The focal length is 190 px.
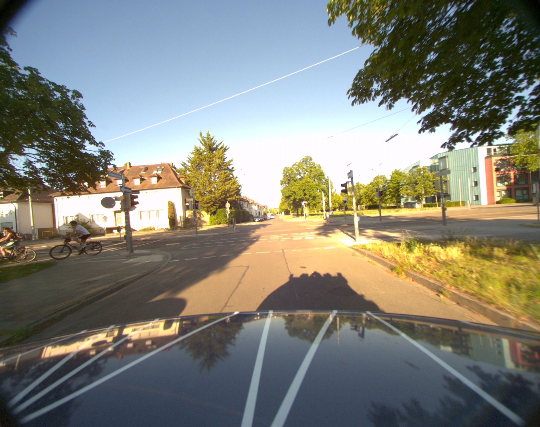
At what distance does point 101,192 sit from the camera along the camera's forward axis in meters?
33.1

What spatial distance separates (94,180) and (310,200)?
32.5 metres

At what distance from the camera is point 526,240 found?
6.72 metres

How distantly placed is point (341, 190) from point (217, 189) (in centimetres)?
2567

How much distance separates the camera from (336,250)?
27.3 feet

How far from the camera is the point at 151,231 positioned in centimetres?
3123

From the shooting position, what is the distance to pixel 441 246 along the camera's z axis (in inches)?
272

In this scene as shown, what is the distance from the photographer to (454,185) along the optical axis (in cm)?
4840

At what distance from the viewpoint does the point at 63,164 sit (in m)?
8.44

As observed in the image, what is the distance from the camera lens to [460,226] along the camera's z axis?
1251 cm

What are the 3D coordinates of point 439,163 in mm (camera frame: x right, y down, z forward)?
(46030, -14254, 51911)

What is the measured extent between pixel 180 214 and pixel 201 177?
794 centimetres

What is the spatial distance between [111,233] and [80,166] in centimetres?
2921

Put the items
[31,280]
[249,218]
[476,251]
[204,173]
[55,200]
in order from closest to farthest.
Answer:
[476,251]
[31,280]
[204,173]
[55,200]
[249,218]

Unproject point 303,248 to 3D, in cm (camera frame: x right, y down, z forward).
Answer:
(154, 155, 898)

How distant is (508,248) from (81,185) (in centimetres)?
1660

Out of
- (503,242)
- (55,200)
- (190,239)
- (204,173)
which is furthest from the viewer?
(55,200)

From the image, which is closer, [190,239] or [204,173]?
[190,239]

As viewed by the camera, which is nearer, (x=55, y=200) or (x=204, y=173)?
(x=204, y=173)

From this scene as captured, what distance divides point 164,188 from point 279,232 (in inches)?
1014

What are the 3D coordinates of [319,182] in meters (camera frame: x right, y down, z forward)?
(9.49, -6.61, 37.45)

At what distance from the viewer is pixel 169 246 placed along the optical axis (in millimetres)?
12651

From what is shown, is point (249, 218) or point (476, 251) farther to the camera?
point (249, 218)
